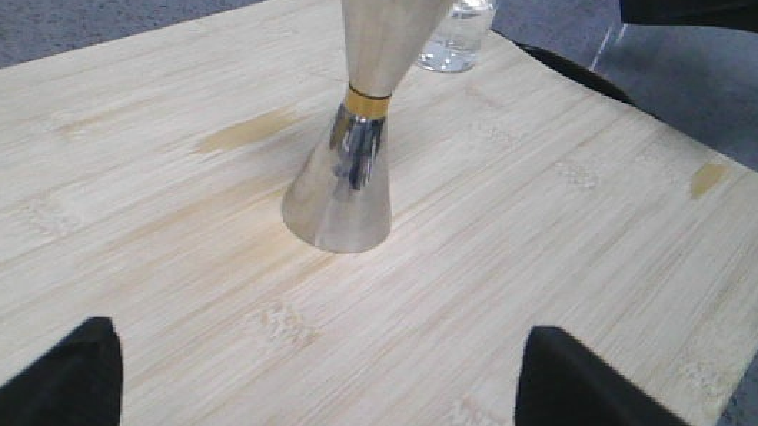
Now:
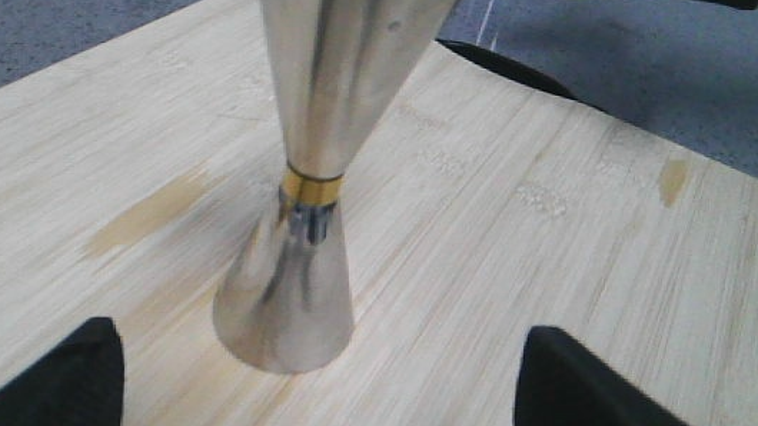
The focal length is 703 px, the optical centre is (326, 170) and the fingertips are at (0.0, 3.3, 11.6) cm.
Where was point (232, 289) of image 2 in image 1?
[297, 183]
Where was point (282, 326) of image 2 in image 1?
[331, 212]
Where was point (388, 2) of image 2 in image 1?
out of view
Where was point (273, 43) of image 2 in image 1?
out of view
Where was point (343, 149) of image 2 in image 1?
[389, 72]
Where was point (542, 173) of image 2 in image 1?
[582, 155]
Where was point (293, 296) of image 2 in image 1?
[342, 190]
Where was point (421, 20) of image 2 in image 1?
out of view
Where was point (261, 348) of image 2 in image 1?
[313, 228]
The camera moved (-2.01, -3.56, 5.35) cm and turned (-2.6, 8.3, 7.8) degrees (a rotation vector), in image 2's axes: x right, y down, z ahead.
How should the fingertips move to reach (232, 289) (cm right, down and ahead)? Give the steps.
Same point in image 1: (297, 183)
Lens distortion: small
Without the rotation = (297, 183) rotated by (2.6, -8.3, -7.8) degrees = (194, 162)
Disparity in y = 162 - 289 = -127 px
Pixels from centre = 162 - 170 = -8 px
Depth = (focal length · move down - pixels from centre · move ahead) / disparity = (703 · (-3.56) - (-8) · 5.35) / (-127) = (-2502.68 - (-42.8)) / (-127) = -2459.88 / (-127) = 19.4 cm
Right of the camera = (x - centre x) · depth / focal length = (232 - 326) · 19.4 / 703 = -2.6 cm
Down from the camera = (y - centre y) · depth / focal length = (289 - 170) · 19.4 / 703 = 3.3 cm
Offset = (right, down, depth) - fingertips = (-2.6, 3.3, 19.4) - (0.0, 3.3, 11.6) = (-2.6, 0.0, 7.8) cm
Would closing now pinch that exact spot? no
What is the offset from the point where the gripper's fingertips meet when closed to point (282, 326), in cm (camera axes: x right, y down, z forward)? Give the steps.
Same point in image 1: (331, 212)
Lens distortion: small
Without the rotation = (331, 212) rotated by (2.6, -8.3, -7.8) degrees = (232, 186)
Disparity in y = 186 - 326 = -140 px
Pixels from centre = 186 - 170 = 16 px
Depth = (focal length · move down - pixels from centre · move ahead) / disparity = (703 · (-3.56) - 16 · 5.35) / (-140) = (-2502.68 - 85.6) / (-140) = -2588.28 / (-140) = 18.5 cm
Right of the camera = (x - centre x) · depth / focal length = (282 - 326) · 18.5 / 703 = -1.2 cm
Down from the camera = (y - centre y) · depth / focal length = (326 - 170) · 18.5 / 703 = 4.1 cm
Offset = (right, down, depth) - fingertips = (-1.2, 4.1, 18.5) - (0.0, 3.3, 11.6) = (-1.2, 0.8, 6.9) cm
Would closing now pinch that exact spot? no
